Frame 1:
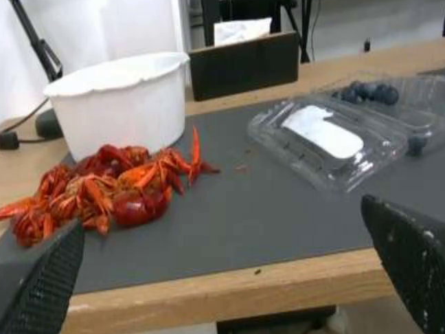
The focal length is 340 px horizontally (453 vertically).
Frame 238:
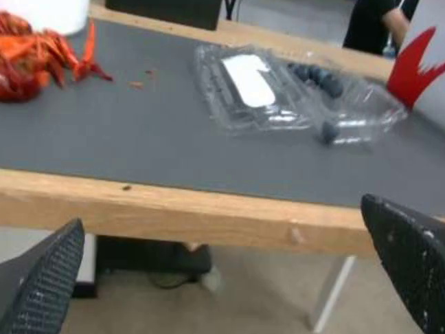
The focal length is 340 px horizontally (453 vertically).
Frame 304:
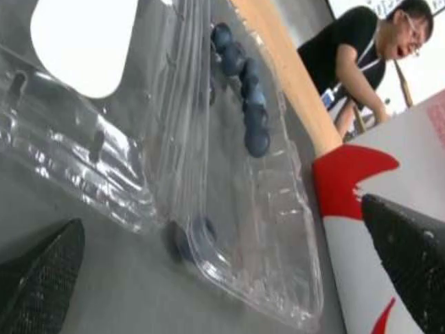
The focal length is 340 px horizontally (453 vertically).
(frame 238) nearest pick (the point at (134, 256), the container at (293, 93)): The container at (293, 93).
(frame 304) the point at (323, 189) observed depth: 43.8cm.
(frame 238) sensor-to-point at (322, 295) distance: 122.5cm.
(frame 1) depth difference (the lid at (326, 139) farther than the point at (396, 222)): 29.0cm.
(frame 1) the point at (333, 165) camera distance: 36.4cm.
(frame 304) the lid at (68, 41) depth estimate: 11.4cm.
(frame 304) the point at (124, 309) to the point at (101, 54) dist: 7.5cm.
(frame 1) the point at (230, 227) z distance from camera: 31.8cm.
